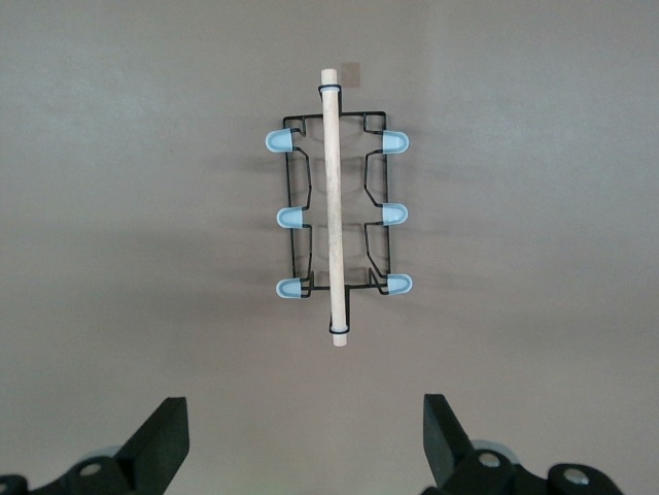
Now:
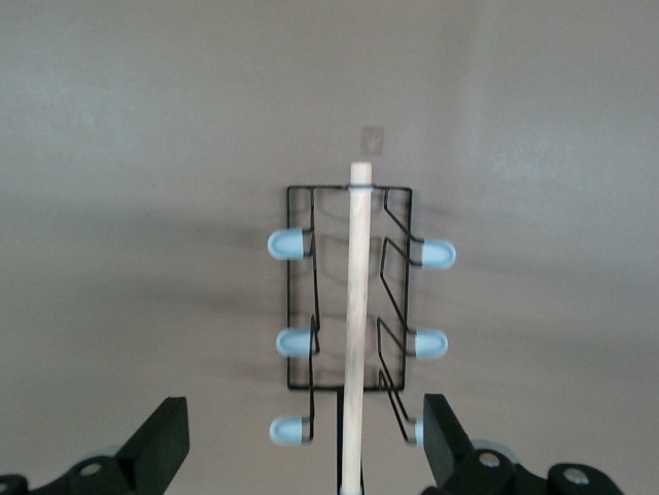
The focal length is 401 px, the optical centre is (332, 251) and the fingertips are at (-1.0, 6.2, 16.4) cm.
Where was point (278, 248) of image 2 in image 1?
[273, 144]
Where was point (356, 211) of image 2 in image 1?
[327, 106]
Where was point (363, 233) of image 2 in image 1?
[333, 122]
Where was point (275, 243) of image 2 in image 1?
[271, 141]
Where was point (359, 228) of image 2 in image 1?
[330, 118]
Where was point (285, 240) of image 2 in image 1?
[278, 138]
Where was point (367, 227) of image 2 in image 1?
[336, 118]
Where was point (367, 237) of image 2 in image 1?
[337, 126]
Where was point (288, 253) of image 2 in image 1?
[282, 148]
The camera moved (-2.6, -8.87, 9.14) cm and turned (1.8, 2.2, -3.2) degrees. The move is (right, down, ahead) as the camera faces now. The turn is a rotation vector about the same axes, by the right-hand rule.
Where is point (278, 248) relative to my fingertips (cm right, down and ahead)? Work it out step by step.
Same point in image 1: (273, 144)
Lens distortion: small
With the camera's turn undone = (273, 144) rotated by (-1.8, -2.2, 3.2) degrees = (263, 153)
Disparity in y = 153 - 248 = -95 px
Pixels from centre = 153 - 251 = -98 px
Depth = (focal length × move down - pixels from centre × move ahead) / disparity = (401 × (-8.87) - (-98) × 9.14) / (-95) = (-3556.87 - (-895.72)) / (-95) = -2661.15 / (-95) = 28.0 cm
Right of the camera = (x - centre x) × depth / focal length = (278 - 332) × 28.0 / 401 = -3.8 cm
Down from the camera = (y - centre y) × depth / focal length = (248 - 251) × 28.0 / 401 = -0.2 cm
From the fingertips = (right, down, depth) - fingertips = (-3.8, -0.2, 28.0) - (-1.0, 6.2, 16.4) = (-2.8, -6.4, 11.6) cm
Would closing now pinch that exact spot? no
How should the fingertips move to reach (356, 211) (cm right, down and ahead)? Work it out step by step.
Same point in image 1: (327, 106)
Lens distortion: small
With the camera's turn undone = (327, 106) rotated by (-1.8, -2.2, 3.2) degrees = (319, 119)
Disparity in y = 119 - 211 = -92 px
Pixels from centre = 119 - 251 = -132 px
Depth = (focal length × move down - pixels from centre × move ahead) / disparity = (401 × (-8.87) - (-132) × 9.14) / (-92) = (-3556.87 - (-1206.48)) / (-92) = -2350.39 / (-92) = 25.5 cm
Right of the camera = (x - centre x) × depth / focal length = (356 - 332) × 25.5 / 401 = 1.5 cm
Down from the camera = (y - centre y) × depth / focal length = (211 - 251) × 25.5 / 401 = -2.5 cm
From the fingertips = (right, down, depth) - fingertips = (1.5, -2.5, 25.5) - (-1.0, 6.2, 16.4) = (2.5, -8.7, 9.1) cm
Would closing now pinch that exact spot? no
